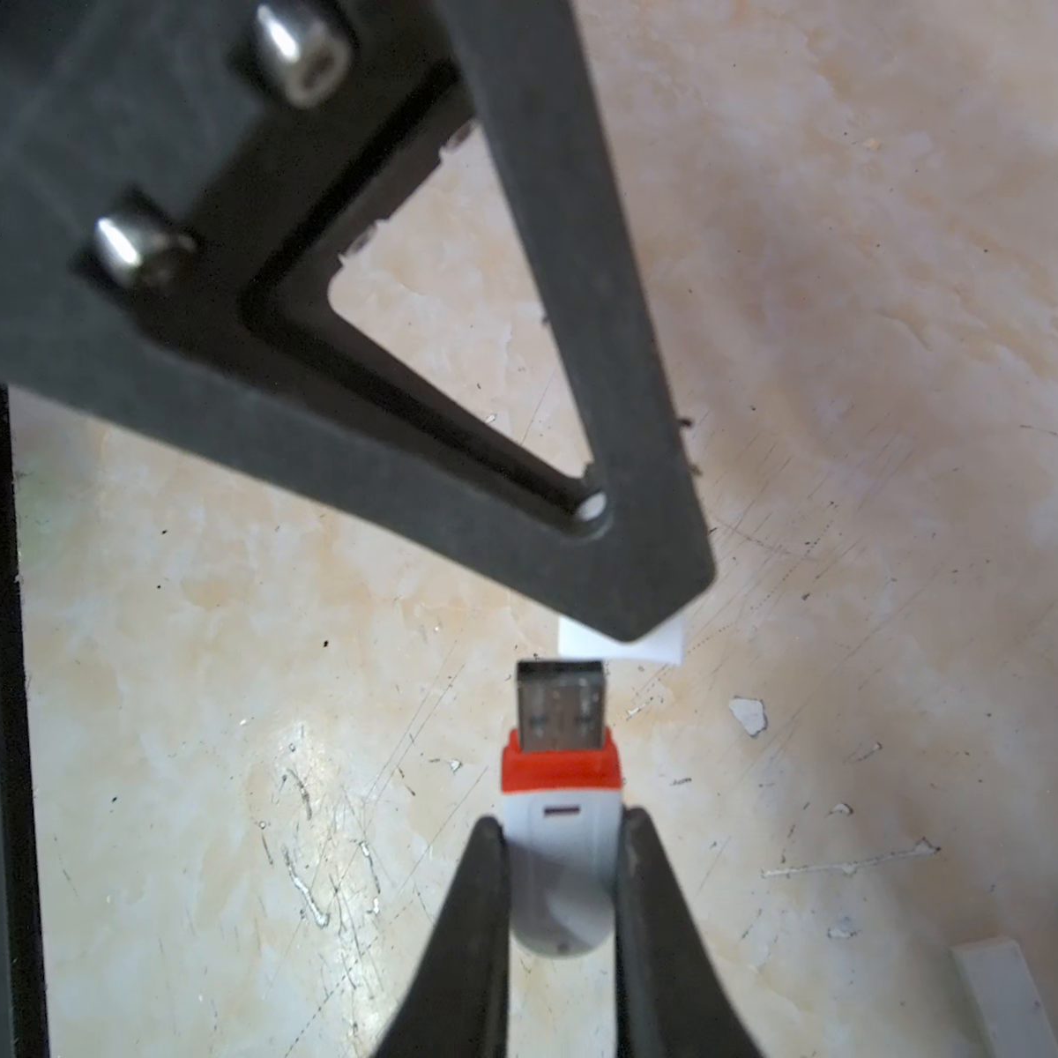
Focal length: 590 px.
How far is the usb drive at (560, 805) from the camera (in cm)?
9.4
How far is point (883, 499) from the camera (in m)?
0.23
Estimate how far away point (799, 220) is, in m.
0.28
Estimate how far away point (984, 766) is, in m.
0.20
